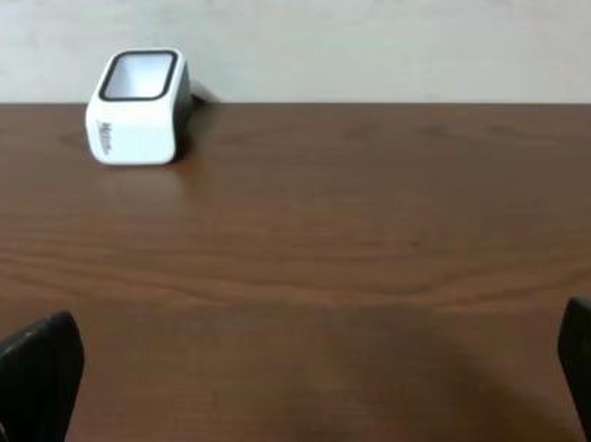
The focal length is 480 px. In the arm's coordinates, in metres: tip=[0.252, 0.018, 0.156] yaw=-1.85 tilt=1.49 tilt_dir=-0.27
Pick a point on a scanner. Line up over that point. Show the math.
Scanner: at (140, 107)
Going straight down, the gripper lands: below the image
Error right in the image ~ -0.169 m
Error up in the image ~ 0.359 m
Image right, in the arm's axes = (cos(yaw), sin(yaw)) = (cos(-1.85), sin(-1.85)) = (-0.276, -0.961)
Image up, in the arm's axes = (-sin(yaw), cos(yaw)) = (0.961, -0.276)
Move = error right * image right + error up * image up = -0.169 * (-0.276, -0.961) + 0.359 * (0.961, -0.276) = (0.392, 0.063) m
Goal = tip + move = (0.252, 0.018) + (0.392, 0.063) = (0.644, 0.081) m
Distance to move = sqrt(0.392**2 + 0.063**2) = 0.397 m
Lined up before the move (within 0.02 m)? 0.397 >= 0.02, so no
